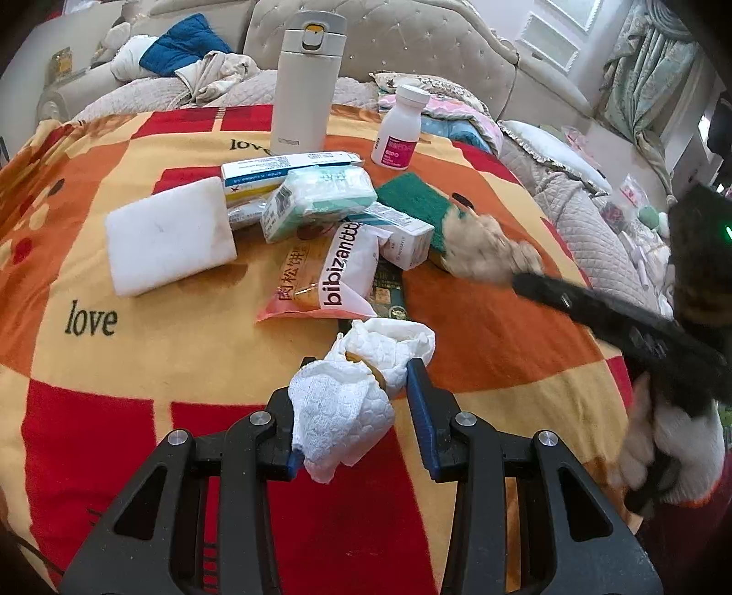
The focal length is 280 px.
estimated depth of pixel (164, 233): 137 millimetres
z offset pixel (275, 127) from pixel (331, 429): 170 millimetres
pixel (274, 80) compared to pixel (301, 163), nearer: pixel (301, 163)
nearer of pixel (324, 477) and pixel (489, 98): pixel (324, 477)
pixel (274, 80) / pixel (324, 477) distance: 1210 millimetres
